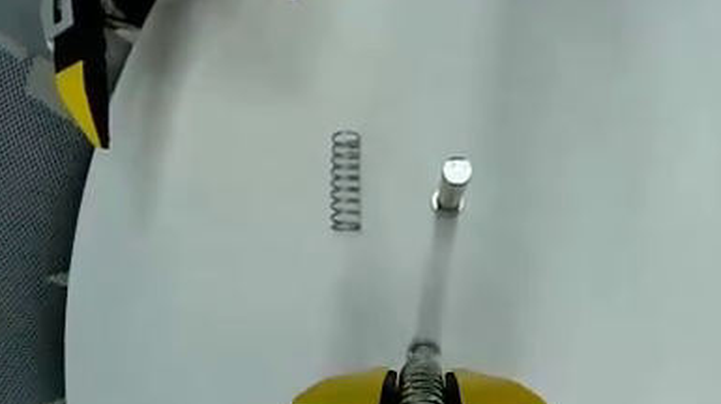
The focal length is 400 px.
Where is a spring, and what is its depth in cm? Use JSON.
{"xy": [345, 141], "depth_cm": 21.8}
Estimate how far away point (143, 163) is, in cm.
21.9
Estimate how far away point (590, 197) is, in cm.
20.8
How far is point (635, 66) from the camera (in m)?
0.229
